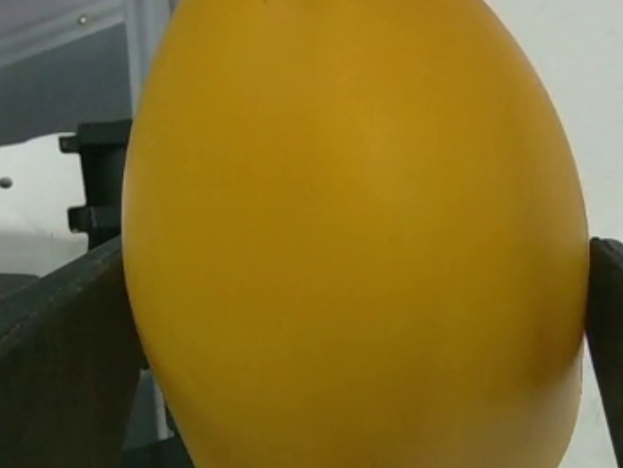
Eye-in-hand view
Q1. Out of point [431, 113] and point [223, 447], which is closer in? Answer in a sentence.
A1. From the camera's viewpoint, the closer of point [431, 113] and point [223, 447] is point [431, 113].

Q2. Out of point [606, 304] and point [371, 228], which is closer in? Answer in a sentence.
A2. From the camera's viewpoint, the closer of point [606, 304] and point [371, 228] is point [371, 228].

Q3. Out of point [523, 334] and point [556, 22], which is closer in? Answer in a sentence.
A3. From the camera's viewpoint, the closer of point [523, 334] and point [556, 22] is point [523, 334].

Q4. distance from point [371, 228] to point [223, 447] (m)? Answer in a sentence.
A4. The straight-line distance between point [371, 228] and point [223, 447] is 0.043 metres.

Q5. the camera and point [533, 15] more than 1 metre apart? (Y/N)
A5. N

